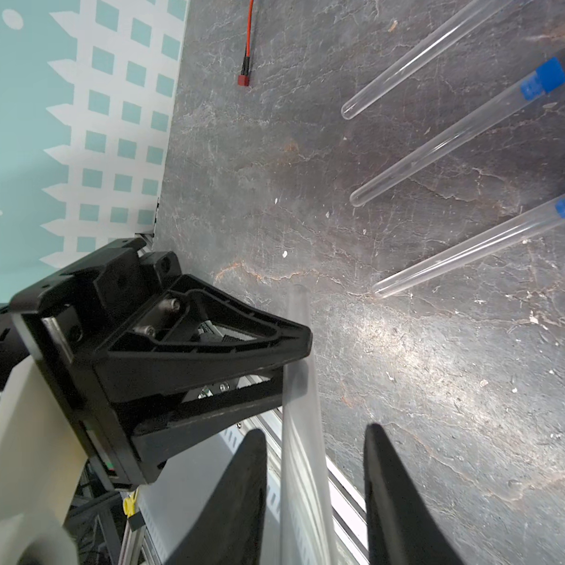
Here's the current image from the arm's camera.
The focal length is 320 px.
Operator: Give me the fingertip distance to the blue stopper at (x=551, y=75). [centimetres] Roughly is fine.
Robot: About 24 centimetres.
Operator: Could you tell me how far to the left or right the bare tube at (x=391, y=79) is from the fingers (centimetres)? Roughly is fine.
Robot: For the bare tube at (x=391, y=79): 7 centimetres right.
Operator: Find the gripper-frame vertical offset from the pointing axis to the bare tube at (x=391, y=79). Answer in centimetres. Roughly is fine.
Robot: The gripper should go 11 centimetres up.
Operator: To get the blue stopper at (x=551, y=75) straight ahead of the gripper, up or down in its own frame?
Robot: The gripper should go up.
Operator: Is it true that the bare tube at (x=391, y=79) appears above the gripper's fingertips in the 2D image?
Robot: Yes.
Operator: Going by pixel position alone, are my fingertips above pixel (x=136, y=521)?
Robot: Yes.
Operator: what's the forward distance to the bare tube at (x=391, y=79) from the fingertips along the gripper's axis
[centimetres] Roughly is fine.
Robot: Around 25 centimetres to go.
